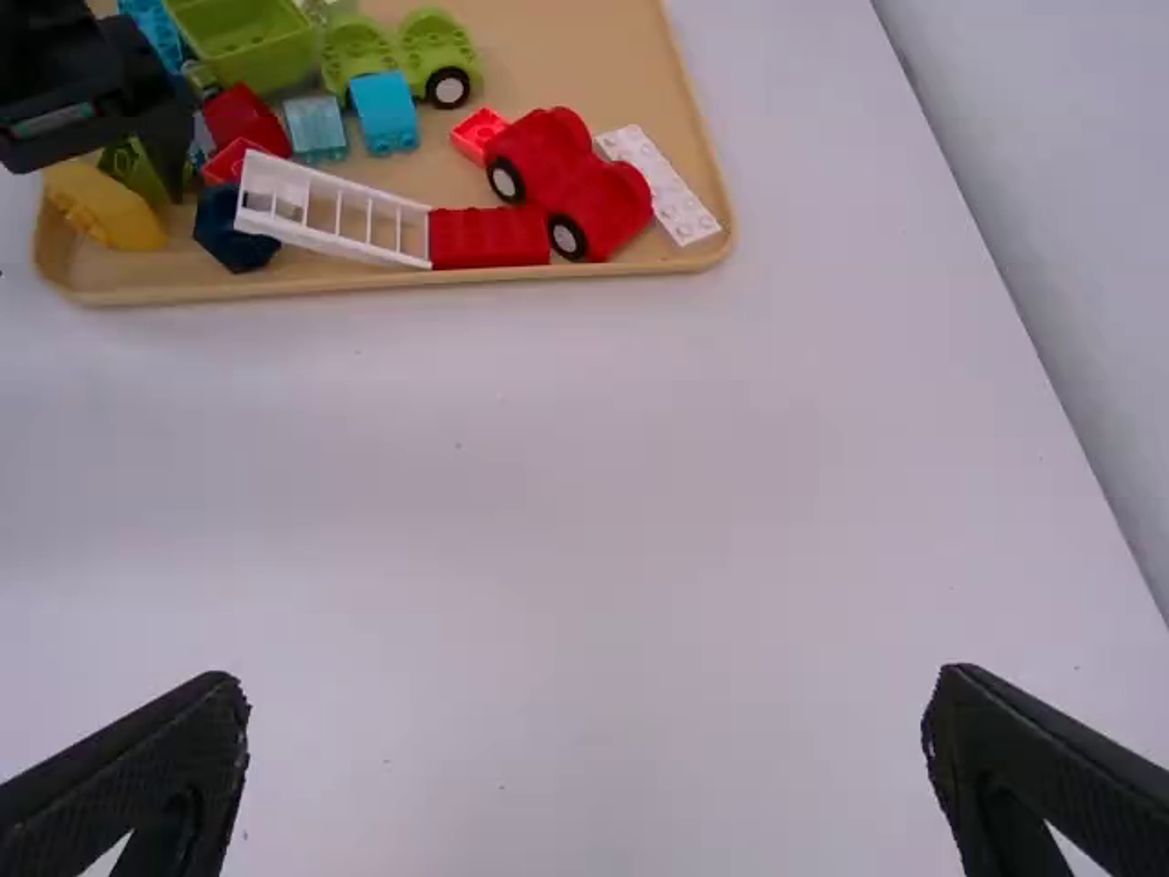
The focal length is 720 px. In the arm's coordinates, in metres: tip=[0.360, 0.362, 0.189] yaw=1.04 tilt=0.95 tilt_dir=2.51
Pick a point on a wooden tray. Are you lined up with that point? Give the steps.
Wooden tray: at (704, 183)
Spot straight below the gripper: (518, 788)
Error right in the image ≈ 0.102 m
Error up in the image ≈ 0.343 m
Image right, in the arm's axes = (cos(yaw), sin(yaw)) = (cos(1.04), sin(1.04)) = (0.506, 0.862)
Image up, in the arm's axes = (-sin(yaw), cos(yaw)) = (-0.862, 0.506)
Move = error right * image right + error up * image up = 0.102 * (0.506, 0.862) + 0.343 * (-0.862, 0.506) = (-0.244, 0.261) m
Target = tip + move = (0.360, 0.362) + (-0.244, 0.261) = (0.116, 0.623) m
Distance to move = sqrt((-0.244)^2 + 0.261^2) = 0.357 m
Lined up (within 0.02 m)? 0.357 >= 0.02, so no
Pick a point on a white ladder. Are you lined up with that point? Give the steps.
White ladder: at (338, 212)
Spot straight below the gripper: (518, 788)
Error right in the image ≈ -0.108 m
Error up in the image ≈ 0.275 m
Image right, in the arm's axes = (cos(yaw), sin(yaw)) = (cos(1.04), sin(1.04)) = (0.506, 0.862)
Image up, in the arm's axes = (-sin(yaw), cos(yaw)) = (-0.862, 0.506)
Move = error right * image right + error up * image up = -0.108 * (0.506, 0.862) + 0.275 * (-0.862, 0.506) = (-0.292, 0.046) m
Target = tip + move = (0.360, 0.362) + (-0.292, 0.046) = (0.068, 0.408) m
Distance to move = sqrt((-0.292)^2 + 0.046^2) = 0.296 m
Lined up (within 0.02 m)? 0.296 >= 0.02, so no
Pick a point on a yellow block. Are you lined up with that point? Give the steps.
Yellow block: at (106, 205)
Spot straight below the gripper: (518, 788)
Error right in the image ≈ -0.218 m
Error up in the image ≈ 0.261 m
Image right, in the arm's axes = (cos(yaw), sin(yaw)) = (cos(1.04), sin(1.04)) = (0.506, 0.862)
Image up, in the arm's axes = (-sin(yaw), cos(yaw)) = (-0.862, 0.506)
Move = error right * image right + error up * image up = -0.218 * (0.506, 0.862) + 0.261 * (-0.862, 0.506) = (-0.335, -0.056) m
Target = tip + move = (0.360, 0.362) + (-0.335, -0.056) = (0.025, 0.306) m
Distance to move = sqrt((-0.335)^2 + (-0.056)^2) = 0.340 m
Lined up (within 0.02 m)? 0.340 >= 0.02, so no
